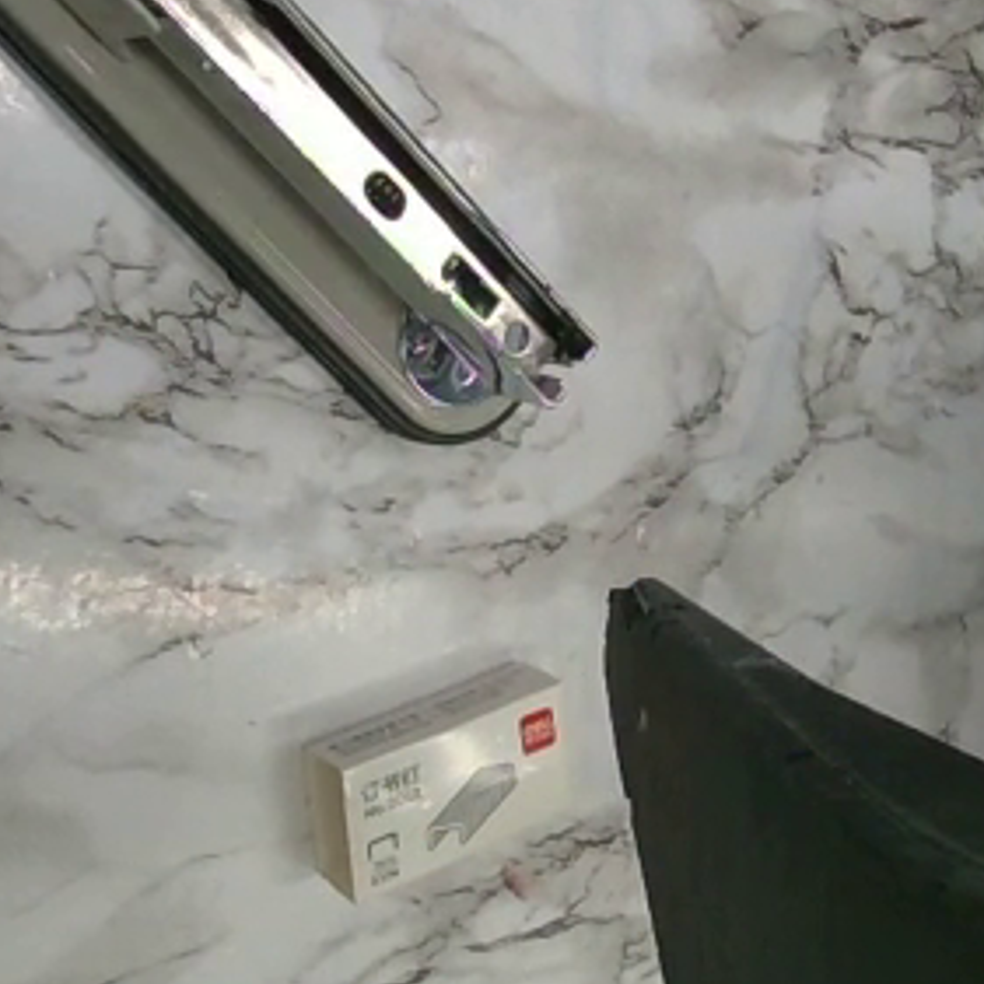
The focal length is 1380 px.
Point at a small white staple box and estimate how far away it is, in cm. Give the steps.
Position in the image: (428, 786)
Opposite edges: (317, 830), (560, 732)
Size in pixels = sqrt((560 - 317)^2 + (830 - 732)^2) = 262 px
True size: about 5.5 cm
Distance from the camera = focal length * true size / size in pixels = 1380 * 5.5 / 262 = 29.0 cm
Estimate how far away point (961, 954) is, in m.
0.070
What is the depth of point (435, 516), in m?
0.277
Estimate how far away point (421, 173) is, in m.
0.224
